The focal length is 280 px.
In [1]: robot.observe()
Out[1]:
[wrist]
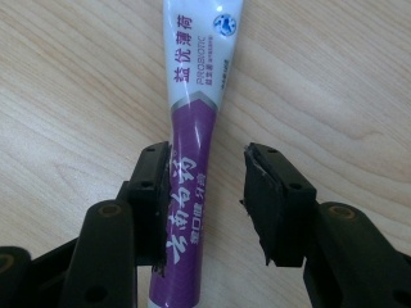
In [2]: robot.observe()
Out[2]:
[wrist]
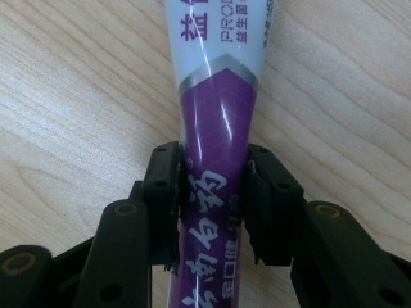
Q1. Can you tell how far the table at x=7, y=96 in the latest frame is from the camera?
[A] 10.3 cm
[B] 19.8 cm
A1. A

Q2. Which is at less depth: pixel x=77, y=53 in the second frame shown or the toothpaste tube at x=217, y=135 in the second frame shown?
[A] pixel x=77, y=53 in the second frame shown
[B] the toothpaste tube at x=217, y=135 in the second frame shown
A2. B

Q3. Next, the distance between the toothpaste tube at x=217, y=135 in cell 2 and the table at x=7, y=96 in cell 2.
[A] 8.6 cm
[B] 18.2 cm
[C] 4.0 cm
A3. A

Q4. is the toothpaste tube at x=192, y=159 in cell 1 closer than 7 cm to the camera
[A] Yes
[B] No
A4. B

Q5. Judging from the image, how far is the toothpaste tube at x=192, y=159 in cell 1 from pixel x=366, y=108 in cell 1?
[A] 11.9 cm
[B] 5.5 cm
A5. A

